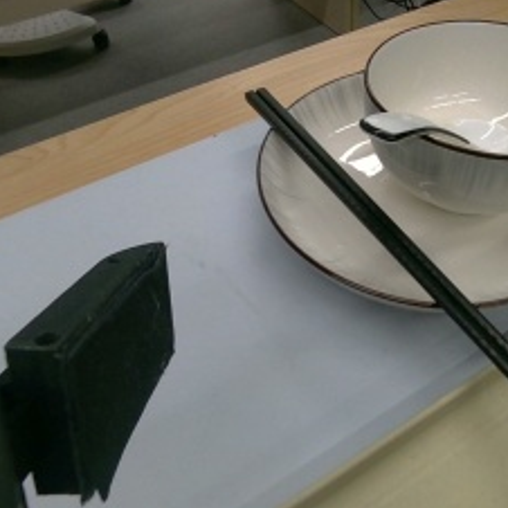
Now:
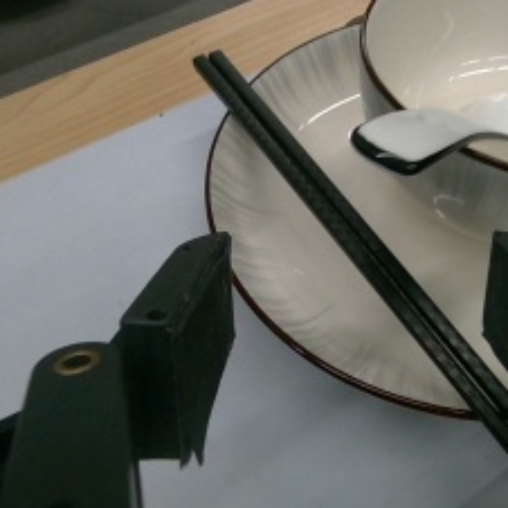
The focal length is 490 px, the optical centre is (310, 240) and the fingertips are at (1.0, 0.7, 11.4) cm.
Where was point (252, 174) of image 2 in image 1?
[287, 172]
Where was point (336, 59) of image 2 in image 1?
[346, 96]
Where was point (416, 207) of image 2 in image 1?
[408, 191]
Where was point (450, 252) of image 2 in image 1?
[433, 222]
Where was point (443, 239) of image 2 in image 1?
[428, 215]
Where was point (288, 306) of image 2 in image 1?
[318, 253]
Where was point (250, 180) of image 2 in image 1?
[285, 177]
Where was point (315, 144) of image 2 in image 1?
[333, 151]
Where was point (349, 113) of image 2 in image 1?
[355, 133]
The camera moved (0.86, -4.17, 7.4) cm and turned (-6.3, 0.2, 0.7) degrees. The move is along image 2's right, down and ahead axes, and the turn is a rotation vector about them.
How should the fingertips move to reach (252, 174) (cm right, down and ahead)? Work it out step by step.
In image 1: (287, 172)
Lens distortion: small
Without the rotation = (287, 172) rotated by (6.3, -0.2, -0.7) degrees = (284, 116)
Shift in y = 116 - 174 = -58 px
Pixels from centre = 116 - 240 = -124 px
Depth = (focal length × move down - pixels from centre × move ahead) / shift = (490 × (-4.17) - (-124) × 7.4) / (-58) = (-2043.3 - (-917.6)) / (-58) = -1125.7 / (-58) = 19.4 cm
Right of the camera = (x - centre x) × depth / focal length = (252 - 310) × 19.4 / 490 = -2.3 cm
Down from the camera = (y - centre y) × depth / focal length = (174 - 240) × 19.4 / 490 = -2.6 cm
From the fingertips = (right, down, depth) - fingertips = (-2.3, -2.6, 19.4) - (1.0, 0.7, 11.4) = (-3.3, -3.3, 8.0) cm
If I closed now, would that point be between the fingertips? no
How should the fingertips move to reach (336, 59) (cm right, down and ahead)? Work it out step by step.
In image 1: (346, 96)
Lens distortion: small
Without the rotation = (346, 96) rotated by (6.3, -0.2, -0.7) degrees = (344, 35)
Shift in y = 35 - 59 = -24 px
Pixels from centre = 35 - 240 = -205 px
Depth = (focal length × move down - pixels from centre × move ahead) / shift = (490 × (-4.17) - (-205) × 7.4) / (-24) = (-2043.3 - (-1517)) / (-24) = -526.3 / (-24) = 21.9 cm
Right of the camera = (x - centre x) × depth / focal length = (336 - 310) × 21.9 / 490 = 1.2 cm
Down from the camera = (y - centre y) × depth / focal length = (59 - 240) × 21.9 / 490 = -8.1 cm
From the fingertips = (right, down, depth) - fingertips = (1.2, -8.1, 21.9) - (1.0, 0.7, 11.4) = (0.2, -8.8, 10.5) cm
If I closed now, would that point be between the fingertips? no
